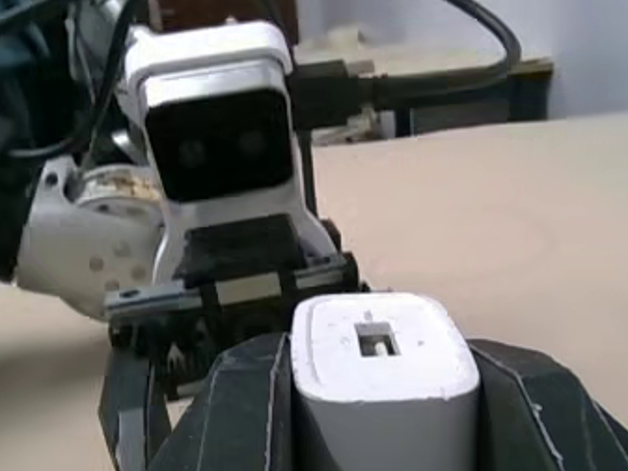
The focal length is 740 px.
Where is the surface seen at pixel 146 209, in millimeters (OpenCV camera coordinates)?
(-69, -10, 305)

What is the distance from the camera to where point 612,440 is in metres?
0.068

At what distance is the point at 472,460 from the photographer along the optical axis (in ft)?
0.278

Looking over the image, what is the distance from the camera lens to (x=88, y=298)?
310mm

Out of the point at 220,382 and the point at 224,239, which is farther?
the point at 224,239

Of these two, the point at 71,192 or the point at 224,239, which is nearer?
the point at 224,239

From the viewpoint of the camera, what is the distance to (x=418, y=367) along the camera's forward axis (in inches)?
3.35

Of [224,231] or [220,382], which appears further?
[224,231]

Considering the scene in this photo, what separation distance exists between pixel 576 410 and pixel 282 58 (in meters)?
0.157

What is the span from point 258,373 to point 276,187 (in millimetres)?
140

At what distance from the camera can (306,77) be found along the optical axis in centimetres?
22.6

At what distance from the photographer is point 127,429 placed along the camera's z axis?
169 millimetres

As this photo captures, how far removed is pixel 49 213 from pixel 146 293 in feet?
0.330

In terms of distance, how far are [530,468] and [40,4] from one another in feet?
0.643

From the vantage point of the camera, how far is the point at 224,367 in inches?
3.35

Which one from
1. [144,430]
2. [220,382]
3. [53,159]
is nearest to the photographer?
[220,382]

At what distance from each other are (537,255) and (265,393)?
36.6cm

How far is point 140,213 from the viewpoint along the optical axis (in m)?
0.304

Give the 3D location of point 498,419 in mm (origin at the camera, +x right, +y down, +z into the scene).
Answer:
(20, 20, 80)

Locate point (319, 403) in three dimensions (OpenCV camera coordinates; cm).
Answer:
(0.1, 1.8, 8.0)

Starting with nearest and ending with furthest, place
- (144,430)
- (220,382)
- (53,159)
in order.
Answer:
(220,382) < (144,430) < (53,159)

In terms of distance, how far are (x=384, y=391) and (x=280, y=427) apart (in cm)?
1.4

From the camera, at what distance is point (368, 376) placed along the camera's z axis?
3.29 inches
